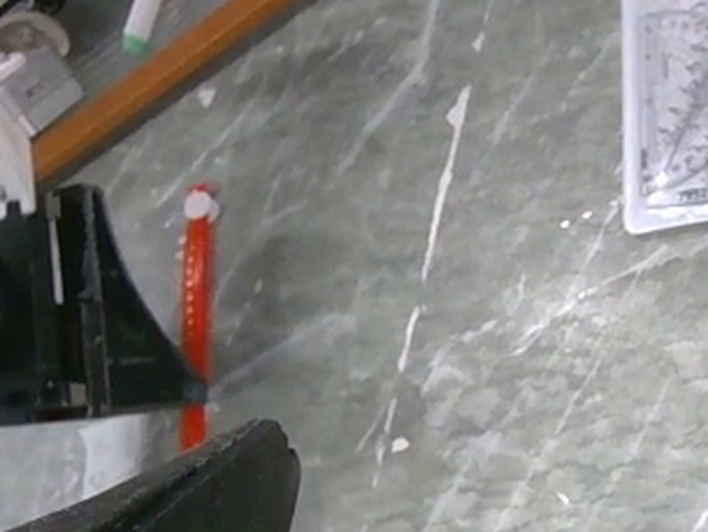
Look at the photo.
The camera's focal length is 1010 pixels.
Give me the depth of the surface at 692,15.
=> About 42.9 cm
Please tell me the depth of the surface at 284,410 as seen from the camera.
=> About 50.1 cm
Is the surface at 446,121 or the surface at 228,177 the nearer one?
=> The surface at 446,121
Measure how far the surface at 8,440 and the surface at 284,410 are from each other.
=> About 19.6 cm
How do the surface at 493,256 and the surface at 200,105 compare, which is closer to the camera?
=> The surface at 493,256
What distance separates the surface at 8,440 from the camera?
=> About 61.8 cm
